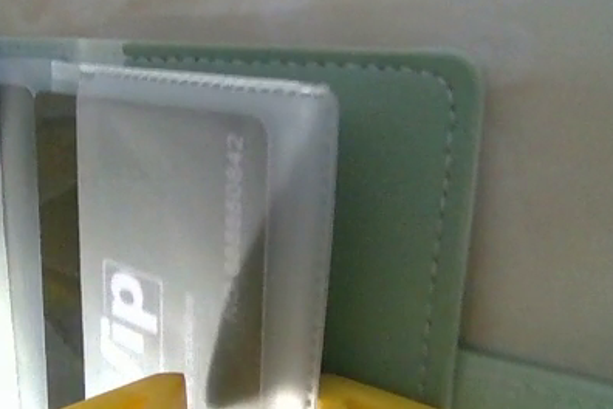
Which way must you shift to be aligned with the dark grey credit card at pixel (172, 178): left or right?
left
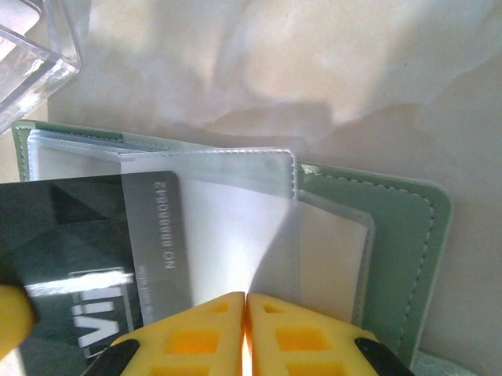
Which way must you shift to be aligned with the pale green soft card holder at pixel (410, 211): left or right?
right
